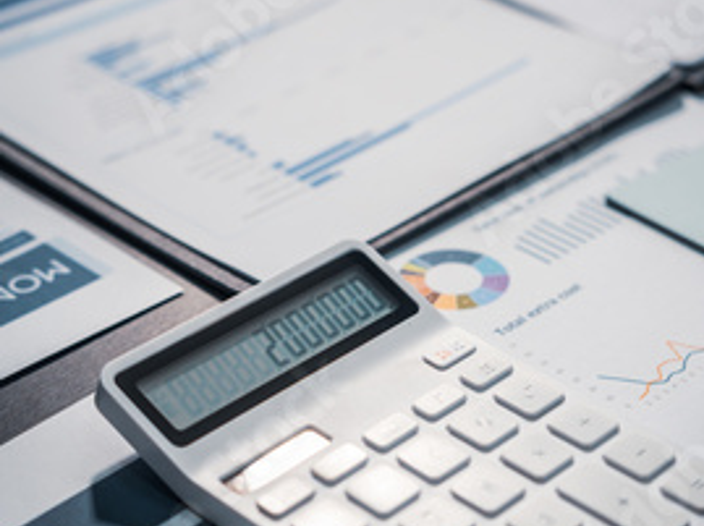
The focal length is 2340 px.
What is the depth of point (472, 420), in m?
0.662
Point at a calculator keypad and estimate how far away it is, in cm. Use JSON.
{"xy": [493, 506], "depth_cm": 63.5}
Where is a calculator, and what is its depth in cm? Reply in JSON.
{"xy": [417, 474], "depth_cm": 64.7}
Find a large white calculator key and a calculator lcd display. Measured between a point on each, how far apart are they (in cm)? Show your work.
Large white calculator key: at (624, 503), depth ≈ 63.5 cm
Calculator lcd display: at (268, 349), depth ≈ 67.4 cm
Gap in the image plane ≈ 10.8 cm
Depth gap = 67.4 - 63.5 = 3.9 cm
Total distance = sqrt(gap in the image plane^2 + depth gap^2) = sqrt(10.8^2 + 3.9^2) = 11.5 cm
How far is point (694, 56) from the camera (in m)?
0.859
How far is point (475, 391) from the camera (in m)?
0.674
